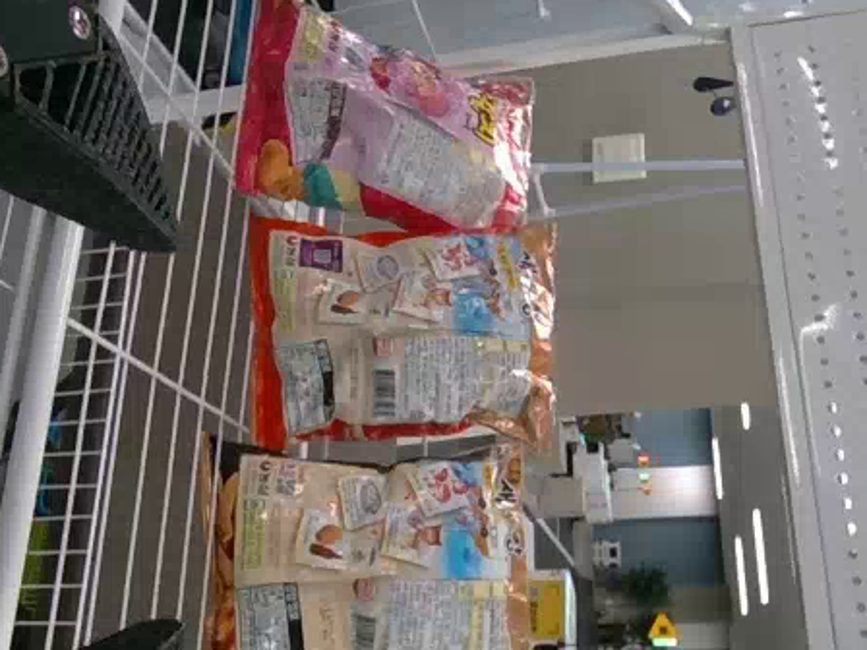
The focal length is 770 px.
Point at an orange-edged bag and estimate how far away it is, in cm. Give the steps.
Position in the image: (389, 335)
Edges: (256, 334), (552, 334)
Size in pixels = 552 - 256 = 296 px
Physical size ~ 20.1 cm
Distance = focal length * physical size / size in pixels = 770 * 20.1 / 296 = 52.3 cm
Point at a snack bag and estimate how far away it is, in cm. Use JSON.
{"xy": [357, 126], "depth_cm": 52.4}
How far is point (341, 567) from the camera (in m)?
0.438
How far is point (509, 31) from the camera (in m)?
1.814
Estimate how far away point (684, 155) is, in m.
1.725
